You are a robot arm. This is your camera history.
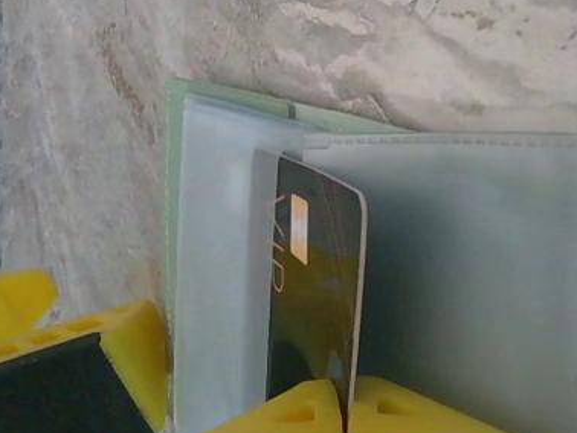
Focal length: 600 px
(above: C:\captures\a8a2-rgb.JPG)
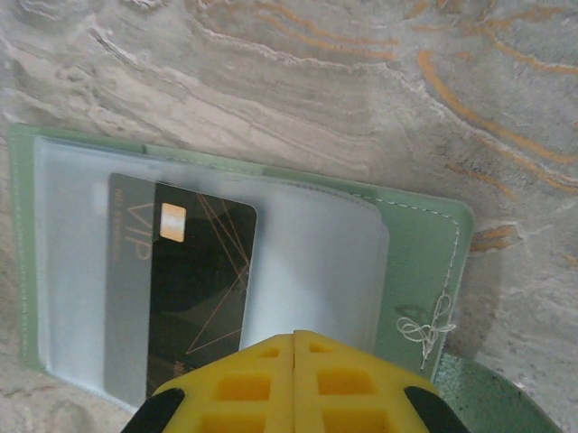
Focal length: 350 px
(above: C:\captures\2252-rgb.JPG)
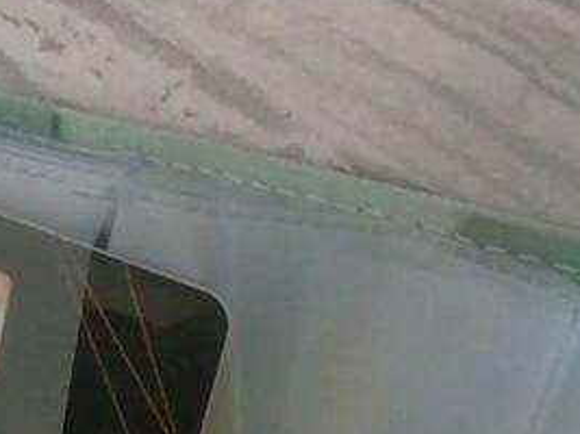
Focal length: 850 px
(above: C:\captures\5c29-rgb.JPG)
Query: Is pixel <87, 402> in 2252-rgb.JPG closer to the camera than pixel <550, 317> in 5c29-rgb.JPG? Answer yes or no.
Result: no
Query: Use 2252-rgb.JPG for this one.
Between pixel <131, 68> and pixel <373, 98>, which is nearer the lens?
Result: pixel <373, 98>
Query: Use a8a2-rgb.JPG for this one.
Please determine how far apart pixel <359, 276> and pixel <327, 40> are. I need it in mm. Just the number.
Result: 54
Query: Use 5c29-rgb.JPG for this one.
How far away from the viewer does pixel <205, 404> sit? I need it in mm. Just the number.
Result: 92
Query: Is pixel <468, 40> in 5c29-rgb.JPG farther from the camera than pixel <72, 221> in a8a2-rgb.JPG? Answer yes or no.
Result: no
